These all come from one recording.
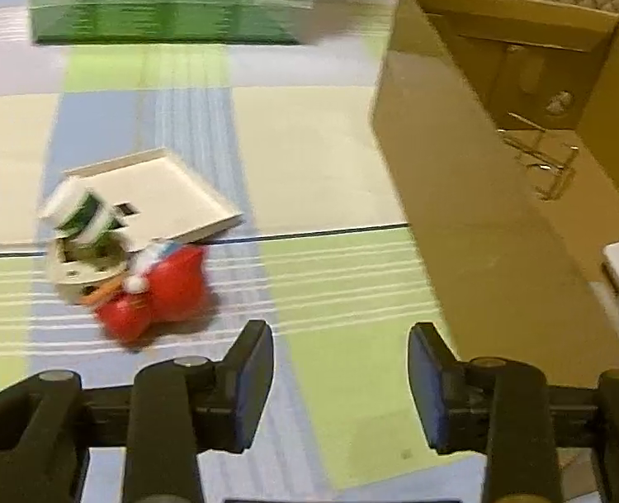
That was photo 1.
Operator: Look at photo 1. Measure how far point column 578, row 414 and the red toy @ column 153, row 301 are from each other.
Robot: It's about 25.9 cm.
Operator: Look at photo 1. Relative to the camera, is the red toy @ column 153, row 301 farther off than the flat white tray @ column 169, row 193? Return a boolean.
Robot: False
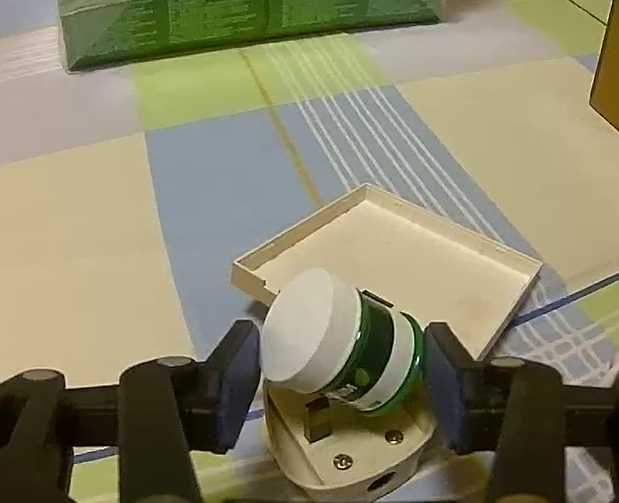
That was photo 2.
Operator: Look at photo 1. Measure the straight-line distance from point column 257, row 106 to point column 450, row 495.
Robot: They're about 34.2 cm apart.
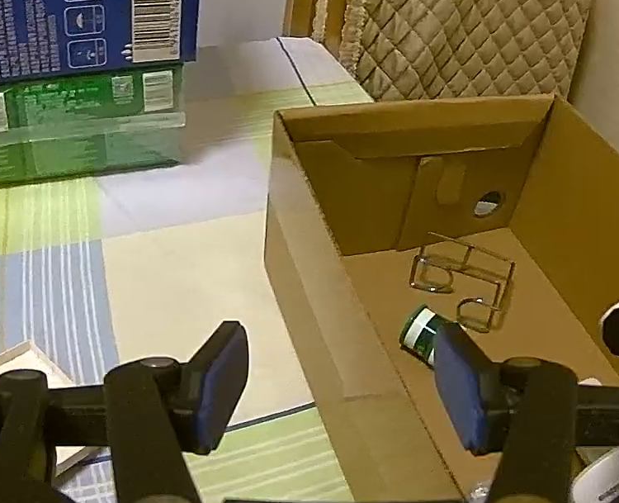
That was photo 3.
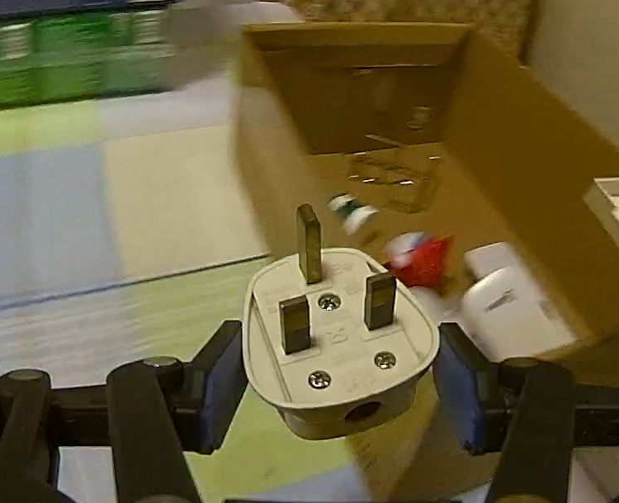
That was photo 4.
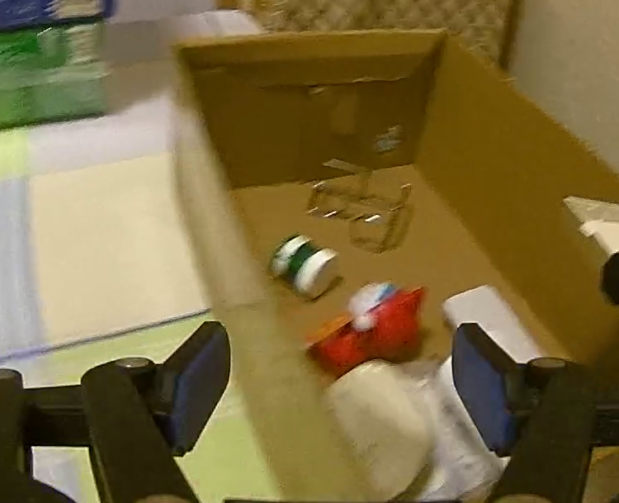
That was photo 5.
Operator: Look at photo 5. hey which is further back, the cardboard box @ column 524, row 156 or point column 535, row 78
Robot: It's point column 535, row 78.
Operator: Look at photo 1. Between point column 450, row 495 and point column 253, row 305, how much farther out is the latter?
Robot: 7.0 cm.
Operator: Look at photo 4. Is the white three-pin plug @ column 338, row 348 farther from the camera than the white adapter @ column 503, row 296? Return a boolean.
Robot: False
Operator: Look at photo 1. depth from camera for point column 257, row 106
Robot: Estimated at 50.2 cm.
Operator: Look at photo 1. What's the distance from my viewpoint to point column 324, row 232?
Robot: I'd estimate 41.7 cm.
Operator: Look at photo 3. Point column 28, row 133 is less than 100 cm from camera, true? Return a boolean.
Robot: True
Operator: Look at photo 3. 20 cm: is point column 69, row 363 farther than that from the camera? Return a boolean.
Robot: True
